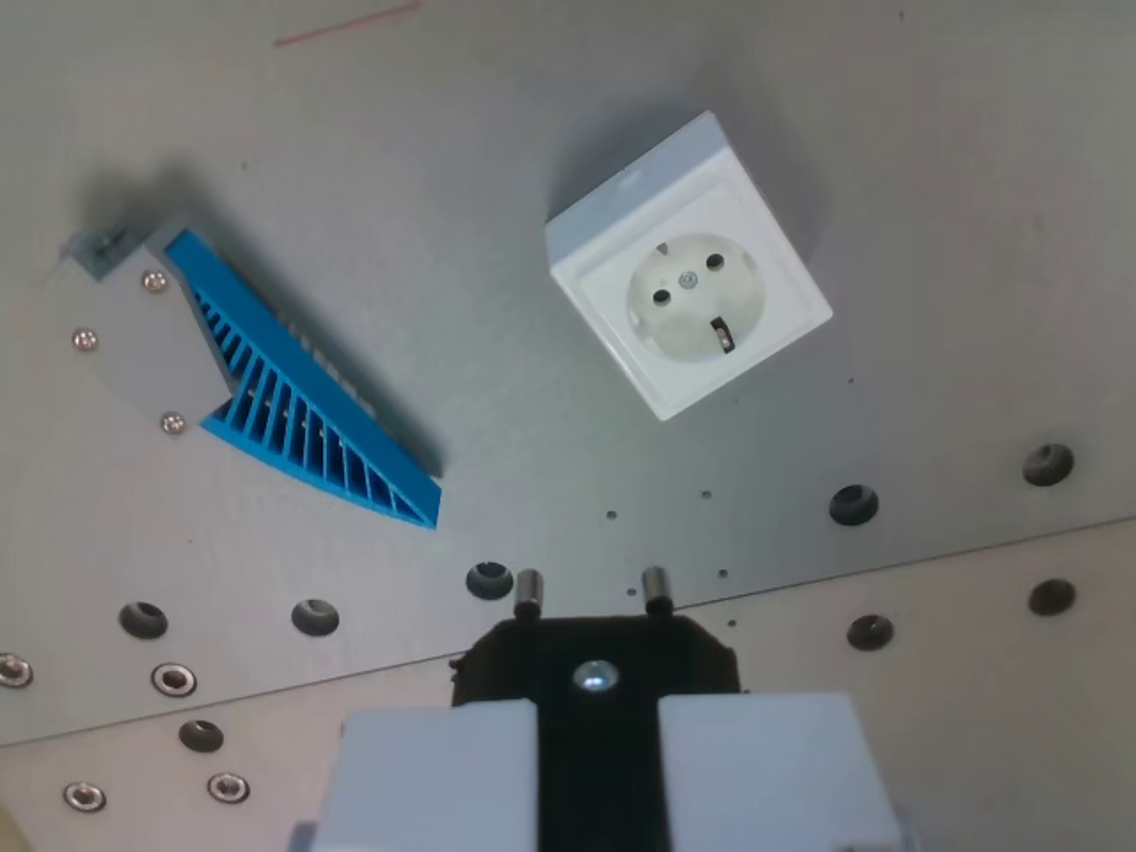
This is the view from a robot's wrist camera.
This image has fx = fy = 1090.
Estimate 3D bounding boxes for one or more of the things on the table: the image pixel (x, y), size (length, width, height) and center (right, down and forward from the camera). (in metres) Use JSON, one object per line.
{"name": "white power socket", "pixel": [677, 263], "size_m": [0.061, 0.059, 0.048], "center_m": [0.034, -0.050, 0.329]}
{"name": "blue plastic finned part", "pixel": [286, 412], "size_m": [0.116, 0.035, 0.034], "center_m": [-0.091, -0.009, 0.358]}

